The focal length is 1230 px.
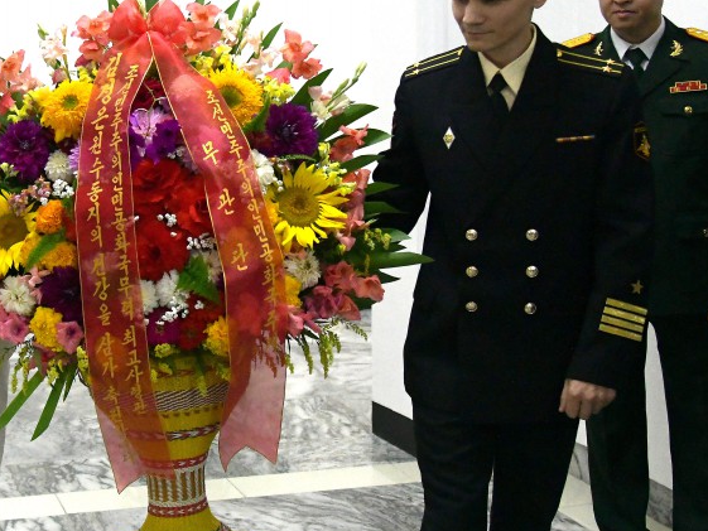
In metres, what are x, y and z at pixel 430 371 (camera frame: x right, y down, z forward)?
(0.15, 0.21, 2.53)

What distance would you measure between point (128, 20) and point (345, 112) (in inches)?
16.1

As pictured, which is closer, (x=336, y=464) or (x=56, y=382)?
(x=56, y=382)

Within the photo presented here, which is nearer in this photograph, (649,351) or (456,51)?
(456,51)

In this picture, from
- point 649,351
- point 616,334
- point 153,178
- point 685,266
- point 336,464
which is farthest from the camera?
point 336,464

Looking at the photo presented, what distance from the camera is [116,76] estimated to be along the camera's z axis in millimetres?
1789

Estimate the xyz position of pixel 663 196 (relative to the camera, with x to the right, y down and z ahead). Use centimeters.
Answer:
(82, -19, 335)

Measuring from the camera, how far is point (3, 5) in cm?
768

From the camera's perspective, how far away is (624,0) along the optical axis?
3358 millimetres

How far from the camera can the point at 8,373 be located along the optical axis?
2.97 m

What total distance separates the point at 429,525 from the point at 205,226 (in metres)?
1.06

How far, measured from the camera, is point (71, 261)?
177 cm

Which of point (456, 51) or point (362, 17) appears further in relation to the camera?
point (362, 17)

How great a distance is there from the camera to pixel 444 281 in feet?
8.25

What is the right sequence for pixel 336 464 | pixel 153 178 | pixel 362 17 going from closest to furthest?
1. pixel 153 178
2. pixel 336 464
3. pixel 362 17

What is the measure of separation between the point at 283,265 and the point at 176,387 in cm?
24

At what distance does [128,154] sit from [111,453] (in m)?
0.46

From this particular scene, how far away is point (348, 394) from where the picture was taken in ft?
20.0

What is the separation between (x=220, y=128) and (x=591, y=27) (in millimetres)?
2837

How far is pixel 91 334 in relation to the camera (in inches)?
68.2

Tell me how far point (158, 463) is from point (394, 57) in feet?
11.0

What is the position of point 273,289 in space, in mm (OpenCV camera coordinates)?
(-116, 34, 1768)

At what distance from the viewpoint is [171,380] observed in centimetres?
177
